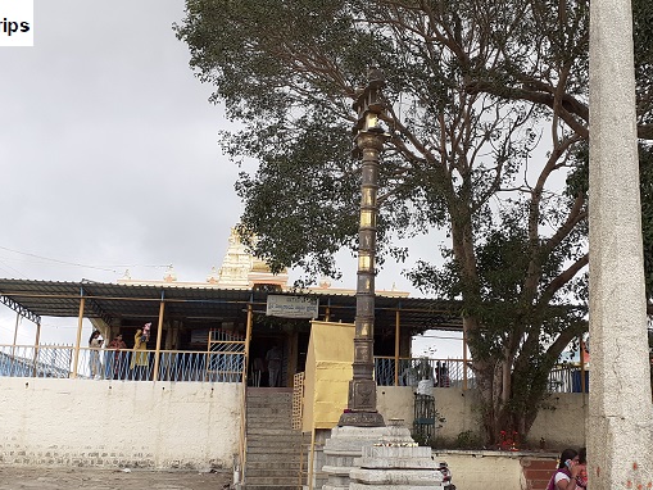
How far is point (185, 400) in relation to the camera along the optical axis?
18.0 meters

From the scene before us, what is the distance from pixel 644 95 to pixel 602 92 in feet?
24.2

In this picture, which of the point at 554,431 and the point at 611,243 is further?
the point at 554,431

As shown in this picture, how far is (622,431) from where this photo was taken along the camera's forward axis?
194 inches

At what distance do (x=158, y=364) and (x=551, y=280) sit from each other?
28.8ft

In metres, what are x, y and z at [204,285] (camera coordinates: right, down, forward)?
(-3.80, 1.27, 25.30)

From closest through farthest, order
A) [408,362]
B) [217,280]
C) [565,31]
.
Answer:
[565,31]
[408,362]
[217,280]

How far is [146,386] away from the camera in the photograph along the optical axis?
17942 millimetres

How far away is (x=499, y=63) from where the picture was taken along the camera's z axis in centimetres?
1434

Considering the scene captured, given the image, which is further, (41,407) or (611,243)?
(41,407)

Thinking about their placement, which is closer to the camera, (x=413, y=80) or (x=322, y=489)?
(x=322, y=489)

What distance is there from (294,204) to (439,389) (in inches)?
210

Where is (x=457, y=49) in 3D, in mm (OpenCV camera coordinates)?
(2441, -3649, 14686)

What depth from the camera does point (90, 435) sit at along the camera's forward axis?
17620 mm

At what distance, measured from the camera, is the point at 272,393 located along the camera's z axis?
60.2ft

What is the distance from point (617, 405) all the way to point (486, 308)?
928cm

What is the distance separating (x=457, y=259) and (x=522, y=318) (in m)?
1.85

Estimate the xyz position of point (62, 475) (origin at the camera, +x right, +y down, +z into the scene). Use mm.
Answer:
(-5246, 4591, 16285)

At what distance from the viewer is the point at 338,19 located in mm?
14502

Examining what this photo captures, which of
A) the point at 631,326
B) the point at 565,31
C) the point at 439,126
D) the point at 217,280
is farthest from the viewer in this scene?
the point at 217,280

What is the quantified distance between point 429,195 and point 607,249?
1069cm

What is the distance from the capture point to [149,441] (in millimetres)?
17715

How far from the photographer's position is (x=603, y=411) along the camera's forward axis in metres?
5.04
